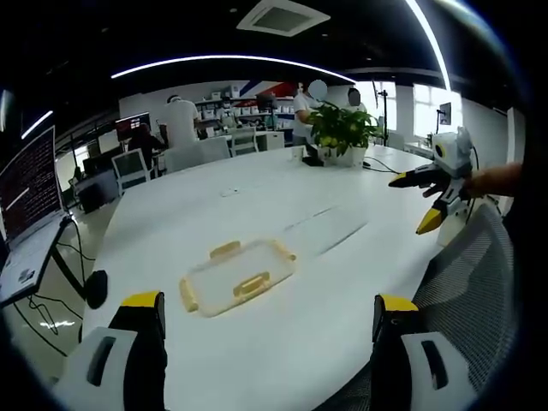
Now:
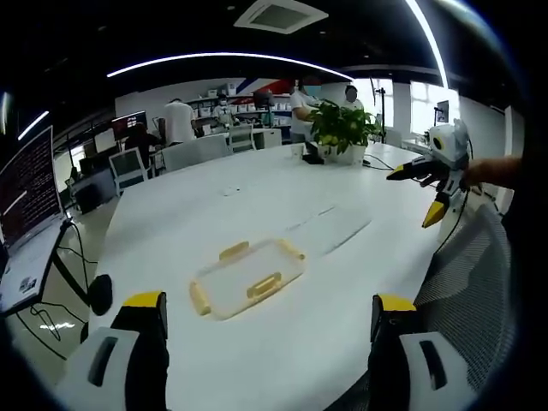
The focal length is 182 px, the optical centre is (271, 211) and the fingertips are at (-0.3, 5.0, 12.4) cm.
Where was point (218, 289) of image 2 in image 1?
[208, 287]
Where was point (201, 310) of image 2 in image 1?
[189, 307]
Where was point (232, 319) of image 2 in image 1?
[220, 317]
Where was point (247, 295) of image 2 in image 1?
[233, 294]
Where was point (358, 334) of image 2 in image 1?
[358, 335]
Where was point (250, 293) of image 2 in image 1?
[237, 291]
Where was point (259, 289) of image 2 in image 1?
[246, 288]
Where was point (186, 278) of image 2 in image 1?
[179, 275]
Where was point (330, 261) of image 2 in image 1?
[323, 262]
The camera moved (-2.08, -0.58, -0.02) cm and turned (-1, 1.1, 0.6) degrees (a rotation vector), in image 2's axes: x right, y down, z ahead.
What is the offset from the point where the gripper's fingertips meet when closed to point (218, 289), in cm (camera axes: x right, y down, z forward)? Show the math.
Same point in image 1: (208, 287)
Lens distortion: too large to triangulate
Estimated depth ≈ 26.7 cm
Right of the camera ≈ -8.5 cm
Down from the camera ≈ 12.6 cm
From the fingertips = (right, down, depth) − fingertips = (-8.5, 12.6, 26.7) − (-0.3, 5.0, 12.4) = (-8.2, 7.6, 14.3) cm
Is that point where the fingertips would close? no
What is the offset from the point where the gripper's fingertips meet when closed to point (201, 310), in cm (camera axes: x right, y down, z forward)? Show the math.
Same point in image 1: (189, 307)
Lens distortion: too large to triangulate
Estimated depth ≈ 22.4 cm
Right of the camera ≈ -10.2 cm
Down from the camera ≈ 14.5 cm
From the fingertips = (right, down, depth) − fingertips = (-10.2, 14.5, 22.4) − (-0.3, 5.0, 12.4) = (-9.9, 9.5, 10.0) cm
Is that point where the fingertips would close? no
